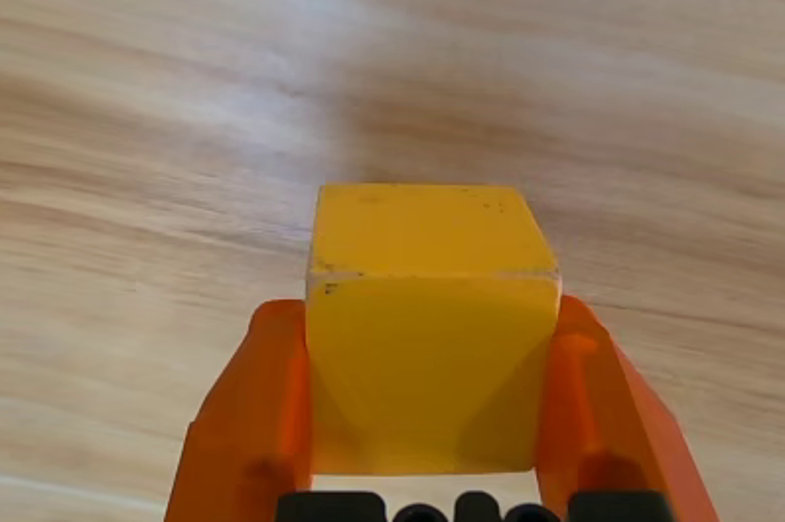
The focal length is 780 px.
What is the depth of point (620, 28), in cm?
17.6
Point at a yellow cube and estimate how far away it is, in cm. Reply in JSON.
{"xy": [434, 278], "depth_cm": 11.9}
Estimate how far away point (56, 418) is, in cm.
22.9
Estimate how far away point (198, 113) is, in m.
0.188
